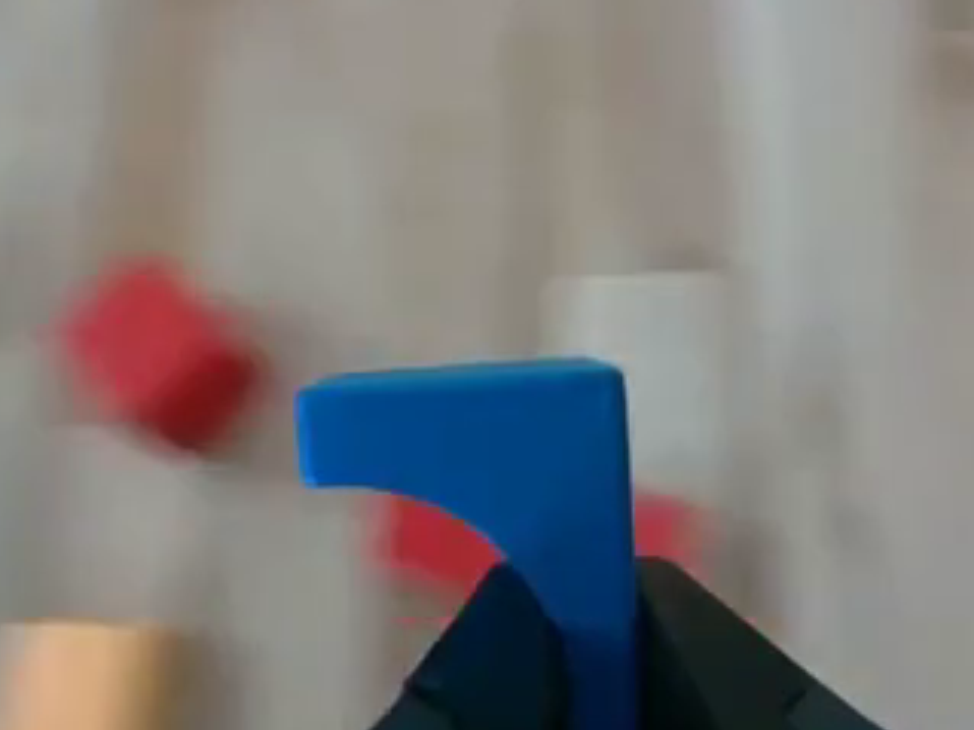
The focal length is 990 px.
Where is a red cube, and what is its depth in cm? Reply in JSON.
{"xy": [160, 355], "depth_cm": 20.5}
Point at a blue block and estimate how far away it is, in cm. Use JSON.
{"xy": [483, 438], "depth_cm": 8.5}
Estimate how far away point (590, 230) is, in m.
0.231
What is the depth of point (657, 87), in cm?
23.9
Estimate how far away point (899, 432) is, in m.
0.210
